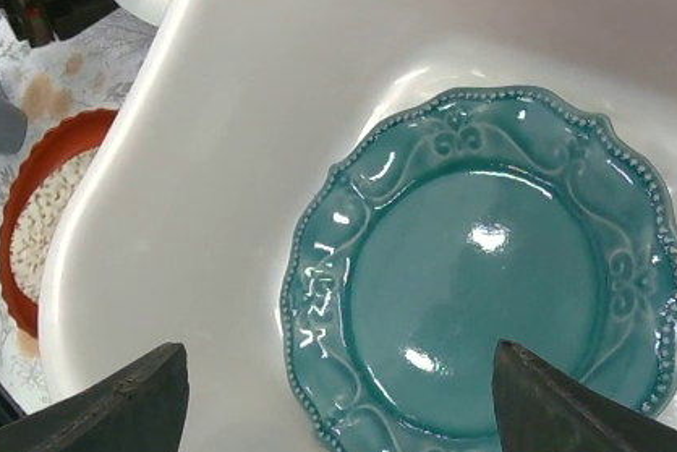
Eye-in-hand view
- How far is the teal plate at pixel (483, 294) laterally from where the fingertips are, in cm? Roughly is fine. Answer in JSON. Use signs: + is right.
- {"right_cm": 7}
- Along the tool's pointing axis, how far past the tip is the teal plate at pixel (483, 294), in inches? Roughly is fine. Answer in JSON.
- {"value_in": 4}
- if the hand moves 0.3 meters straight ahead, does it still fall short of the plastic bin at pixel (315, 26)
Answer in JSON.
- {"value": false}
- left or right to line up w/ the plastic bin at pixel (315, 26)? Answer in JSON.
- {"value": "left"}
